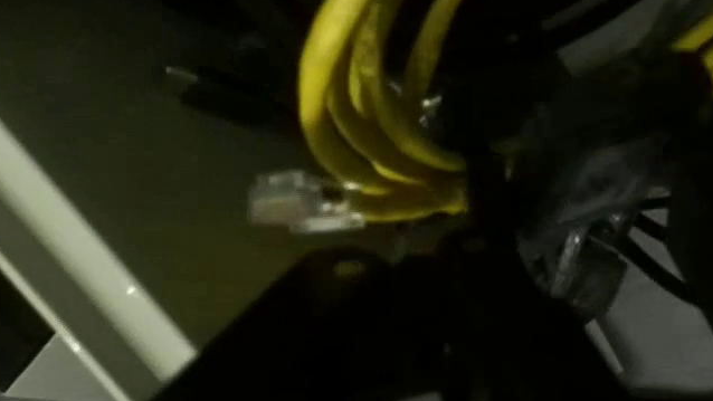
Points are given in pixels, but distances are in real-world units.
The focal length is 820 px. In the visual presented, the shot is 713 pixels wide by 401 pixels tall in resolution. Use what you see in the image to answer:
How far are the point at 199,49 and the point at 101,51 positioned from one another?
2.2 cm

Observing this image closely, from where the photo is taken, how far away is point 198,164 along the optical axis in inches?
7.12

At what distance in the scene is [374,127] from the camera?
0.495 feet

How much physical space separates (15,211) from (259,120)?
0.171 feet

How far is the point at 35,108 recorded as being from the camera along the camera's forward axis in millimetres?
161

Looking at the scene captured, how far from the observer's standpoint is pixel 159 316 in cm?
16.1

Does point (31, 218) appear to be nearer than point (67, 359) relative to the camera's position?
Yes

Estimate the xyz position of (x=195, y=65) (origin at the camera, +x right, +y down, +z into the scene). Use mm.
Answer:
(-34, -29, 180)

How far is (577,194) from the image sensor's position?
156mm

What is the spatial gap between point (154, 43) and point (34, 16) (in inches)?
1.02

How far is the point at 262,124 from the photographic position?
0.19 m

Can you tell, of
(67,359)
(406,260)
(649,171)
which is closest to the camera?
(406,260)

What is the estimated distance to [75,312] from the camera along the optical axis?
165 mm

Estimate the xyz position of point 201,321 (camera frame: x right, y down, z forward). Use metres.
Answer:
(-0.030, 0.023, 0.165)

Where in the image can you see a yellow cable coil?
(376,19)

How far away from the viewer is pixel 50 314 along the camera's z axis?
163mm

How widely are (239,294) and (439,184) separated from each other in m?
0.05
